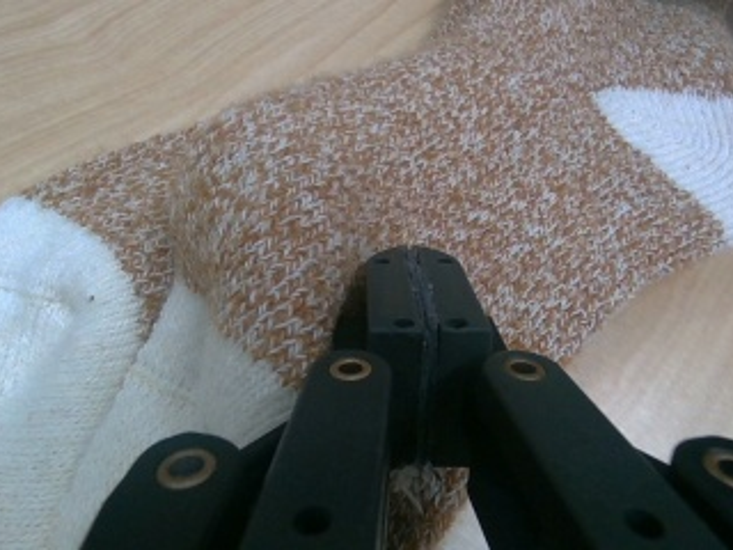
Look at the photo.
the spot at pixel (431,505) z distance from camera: 8.4 cm
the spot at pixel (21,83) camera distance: 15.1 cm
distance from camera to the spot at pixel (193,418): 9.5 cm
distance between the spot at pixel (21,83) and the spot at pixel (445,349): 15.7 cm
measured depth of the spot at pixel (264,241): 10.4 cm
